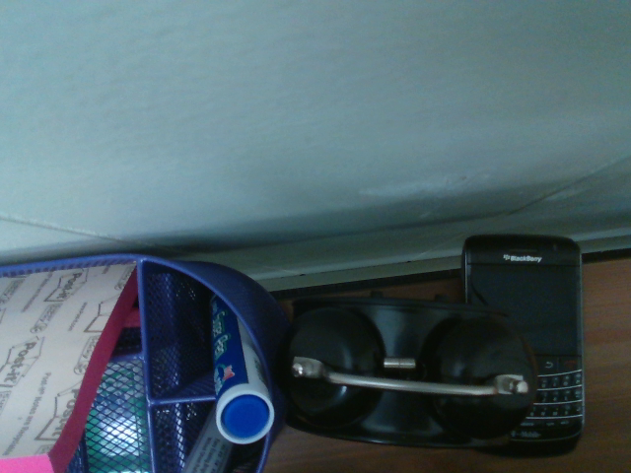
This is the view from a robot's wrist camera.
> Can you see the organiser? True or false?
true
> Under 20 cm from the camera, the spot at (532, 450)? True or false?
false
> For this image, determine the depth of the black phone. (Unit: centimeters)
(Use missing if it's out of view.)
29.3 cm
